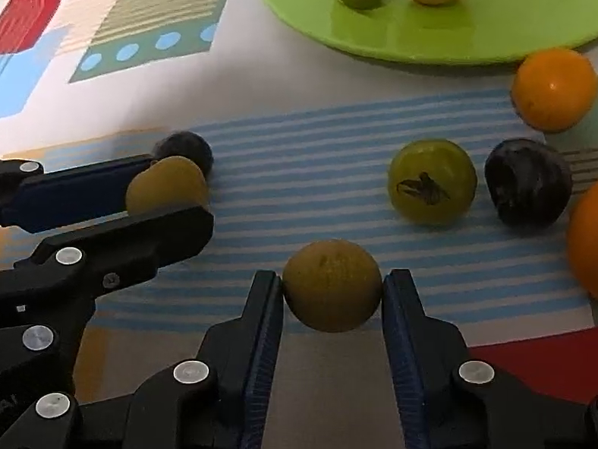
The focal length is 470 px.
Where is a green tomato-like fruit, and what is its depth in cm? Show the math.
Position in the image: (432, 175)
Opposite edges: (388, 178), (476, 185)
Size in pixels = sqrt((476 - 388)**2 + (185 - 178)**2) = 88 px
Real size ~ 2.9 cm
Distance from the camera = focal length * real size / size in pixels = 470 * 2.9 / 88 = 15.5 cm
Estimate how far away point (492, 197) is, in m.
0.148
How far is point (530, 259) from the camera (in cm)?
14.1
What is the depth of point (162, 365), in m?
0.143
